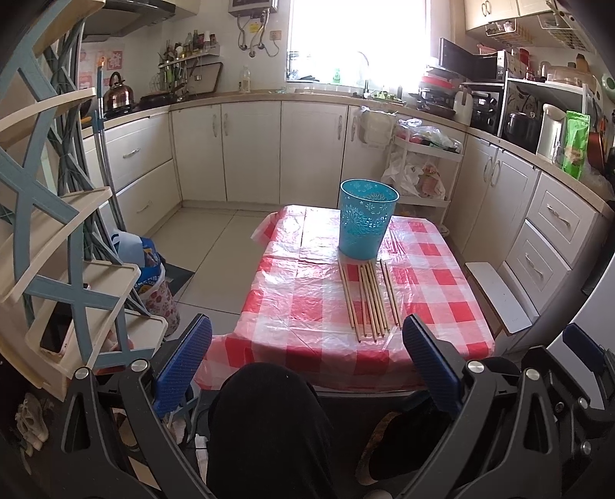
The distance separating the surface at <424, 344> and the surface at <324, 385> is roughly 36.1 centimeters.
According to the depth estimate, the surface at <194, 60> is 125.3 centimeters from the camera.
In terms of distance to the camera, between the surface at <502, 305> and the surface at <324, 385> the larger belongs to the surface at <502, 305>.
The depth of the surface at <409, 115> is 108.5 centimeters.
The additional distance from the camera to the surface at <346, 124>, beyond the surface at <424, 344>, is 110.3 centimeters.
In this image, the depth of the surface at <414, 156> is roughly 103.3 centimeters.
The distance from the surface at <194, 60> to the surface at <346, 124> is 135.3 centimeters.
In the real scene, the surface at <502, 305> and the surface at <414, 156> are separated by 80.4 centimeters, point to point.
